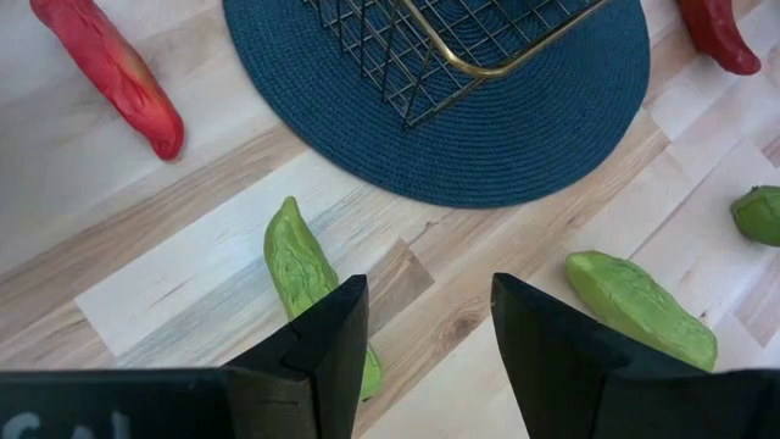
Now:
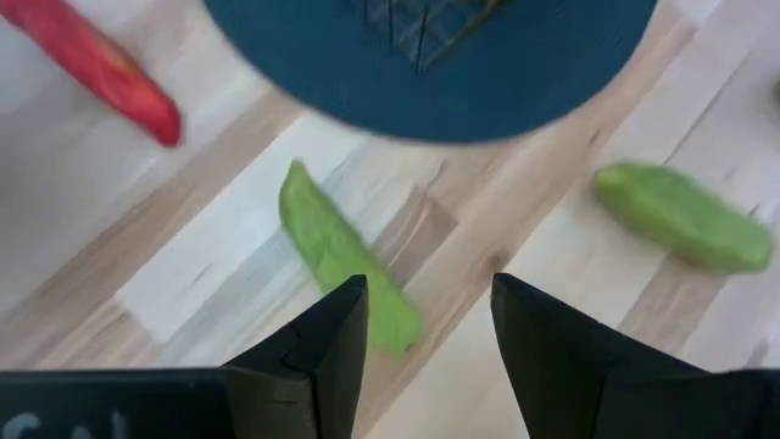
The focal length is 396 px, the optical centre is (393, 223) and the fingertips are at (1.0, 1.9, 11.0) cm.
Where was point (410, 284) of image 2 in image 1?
[378, 334]
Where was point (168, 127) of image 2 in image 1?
[171, 141]
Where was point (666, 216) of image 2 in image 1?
[625, 308]
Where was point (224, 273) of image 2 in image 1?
[197, 293]
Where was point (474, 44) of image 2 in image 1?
[461, 112]
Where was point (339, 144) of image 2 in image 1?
[332, 187]
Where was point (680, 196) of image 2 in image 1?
[641, 291]
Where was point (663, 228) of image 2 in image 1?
[622, 319]
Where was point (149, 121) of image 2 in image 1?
[152, 132]
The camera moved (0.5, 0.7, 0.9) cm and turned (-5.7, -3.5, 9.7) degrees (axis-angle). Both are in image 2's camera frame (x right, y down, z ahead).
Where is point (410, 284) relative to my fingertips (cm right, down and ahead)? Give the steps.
Same point in image 1: (378, 334)
Lens distortion: small
Without the rotation = (378, 334) rotated by (5.7, 3.5, -9.7) degrees = (417, 292)
Parallax in y = 292 − 284 = 8 px, too small to triangulate
Depth by eye ≈ 26.4 cm
Right of the camera = (x − centre x) × depth / focal length = (410 − 393) × 26.4 / 396 = 1.1 cm
Down from the camera = (y − centre y) × depth / focal length = (284 − 223) × 26.4 / 396 = 4.1 cm
From the fingertips = (right, down, depth) − fingertips = (1.1, 4.1, 26.4) − (1.0, 1.9, 11.0) = (0.1, 2.2, 15.4) cm
Is that point where the fingertips would close? no
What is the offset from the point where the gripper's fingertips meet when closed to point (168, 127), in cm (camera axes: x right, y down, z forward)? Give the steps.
Same point in image 1: (171, 141)
Lens distortion: small
Without the rotation = (171, 141) rotated by (5.7, 3.5, -9.7) degrees = (184, 139)
Parallax in x = 184 − 168 = 16 px
Pixels from centre = 184 − 393 = -209 px
Depth = (focal length × move right − pixels from centre × move ahead) / parallax = (396 × 0.5 − (-209) × 0.9) / 16 = (198 − (-188.1)) / 16 = 386.1 / 16 = 24.1 cm
Right of the camera = (x − centre x) × depth / focal length = (168 − 393) × 24.1 / 396 = -13.7 cm
Down from the camera = (y − centre y) × depth / focal length = (127 − 223) × 24.1 / 396 = -5.8 cm
From the fingertips = (right, down, depth) − fingertips = (-13.7, -5.8, 24.1) − (1.0, 1.9, 11.0) = (-14.7, -7.7, 13.1) cm
Is that point where the fingertips would close? no
